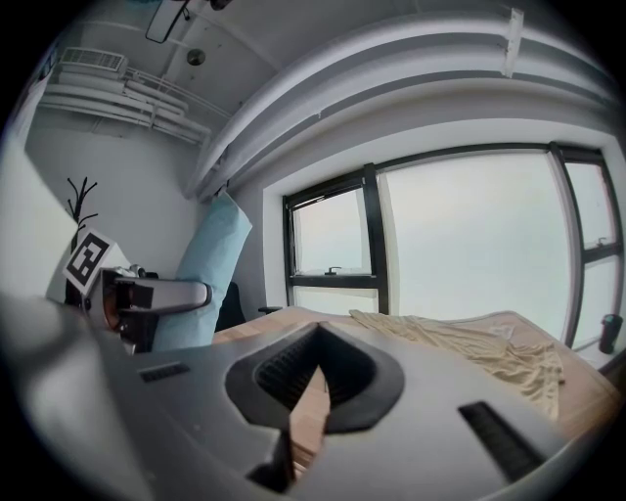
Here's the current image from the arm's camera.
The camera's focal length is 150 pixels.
The camera depth at the point at x=415, y=292 is 36.2 inches.
Looking at the point at x=282, y=147 and the point at x=405, y=136, the one further back is the point at x=282, y=147.
Between the point at x=388, y=299 and the point at x=274, y=282, the more distant from the lens is the point at x=274, y=282.
Of the point at x=312, y=258 and the point at x=373, y=254, nearest the camera position is the point at x=373, y=254.
The distance of the point at x=274, y=282 from the point at x=405, y=136 is about 59.8 inches.
The real-world distance between the point at x=312, y=258 and the point at x=373, y=254 is approximately 24.0 inches.
